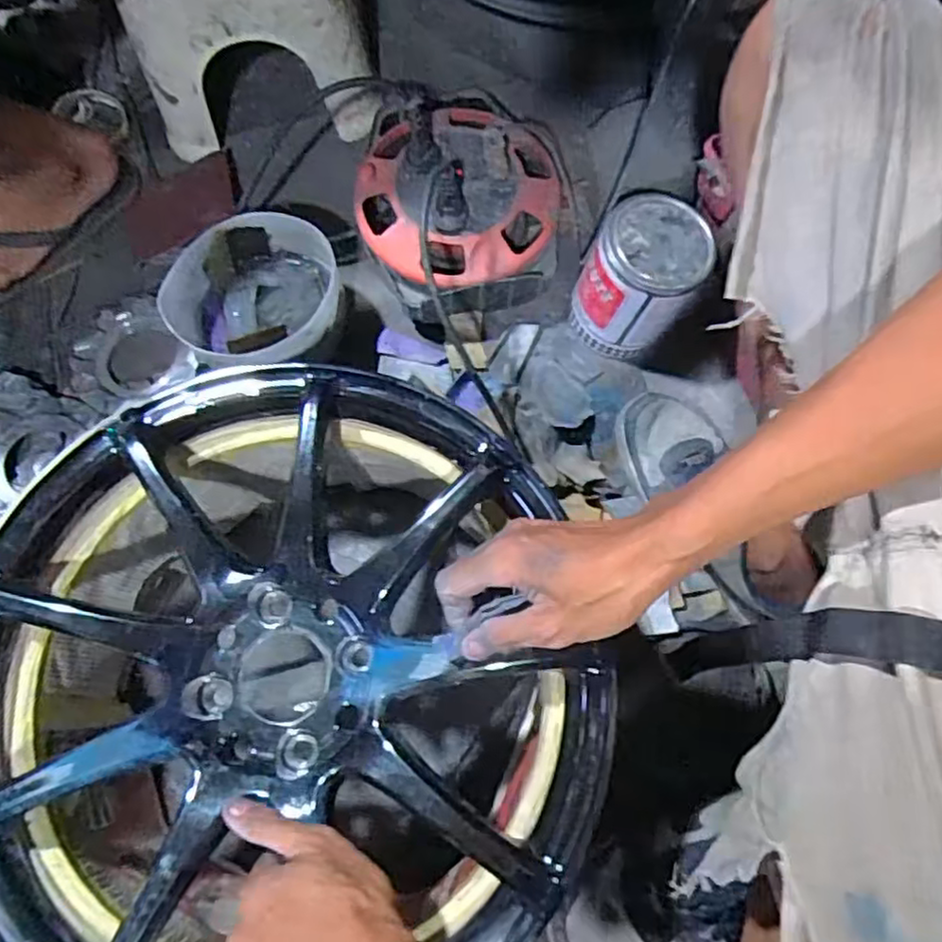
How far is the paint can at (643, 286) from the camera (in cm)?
68.1
